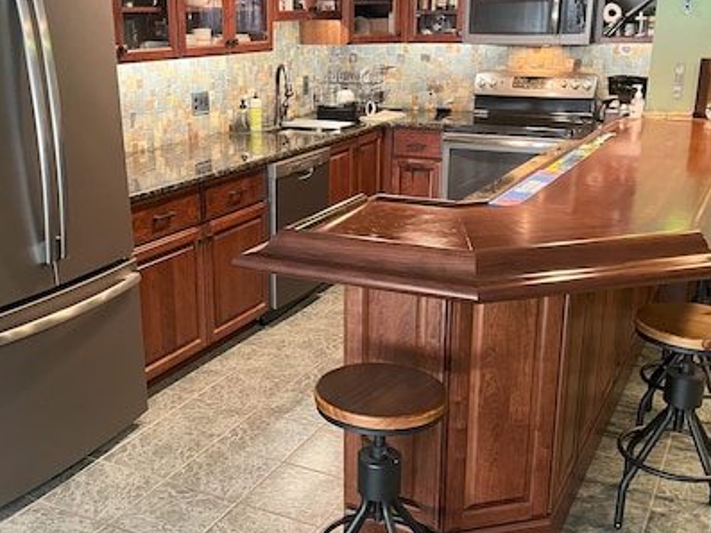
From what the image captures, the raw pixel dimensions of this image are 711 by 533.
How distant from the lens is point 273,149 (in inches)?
181

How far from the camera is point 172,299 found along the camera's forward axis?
376cm

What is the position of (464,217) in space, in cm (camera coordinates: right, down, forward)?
(31, -14, 238)

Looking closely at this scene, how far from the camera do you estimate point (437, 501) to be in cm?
246

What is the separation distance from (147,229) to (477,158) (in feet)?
9.05

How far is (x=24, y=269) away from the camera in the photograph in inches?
107

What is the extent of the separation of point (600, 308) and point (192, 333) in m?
1.94

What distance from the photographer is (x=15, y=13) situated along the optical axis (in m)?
2.56

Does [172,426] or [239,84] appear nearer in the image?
[172,426]

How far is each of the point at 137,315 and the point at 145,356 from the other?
1.16 ft

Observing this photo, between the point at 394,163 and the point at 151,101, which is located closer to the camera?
the point at 151,101

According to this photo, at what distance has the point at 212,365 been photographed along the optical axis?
4.11m

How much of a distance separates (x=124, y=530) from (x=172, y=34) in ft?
8.00

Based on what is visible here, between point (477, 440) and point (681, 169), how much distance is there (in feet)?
4.70

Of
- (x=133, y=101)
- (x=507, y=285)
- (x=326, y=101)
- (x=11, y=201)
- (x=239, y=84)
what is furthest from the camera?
(x=326, y=101)

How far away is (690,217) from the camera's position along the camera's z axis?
2.44 meters

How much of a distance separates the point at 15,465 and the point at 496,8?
4.29 meters

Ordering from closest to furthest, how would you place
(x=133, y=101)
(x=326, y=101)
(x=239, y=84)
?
(x=133, y=101) → (x=239, y=84) → (x=326, y=101)

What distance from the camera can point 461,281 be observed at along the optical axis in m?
1.97

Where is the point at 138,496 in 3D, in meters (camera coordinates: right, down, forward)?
(-0.79, 0.83, 2.96)

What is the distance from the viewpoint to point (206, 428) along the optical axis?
3471 millimetres

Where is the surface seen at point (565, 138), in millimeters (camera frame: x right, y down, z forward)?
(1316, -808, 5365)
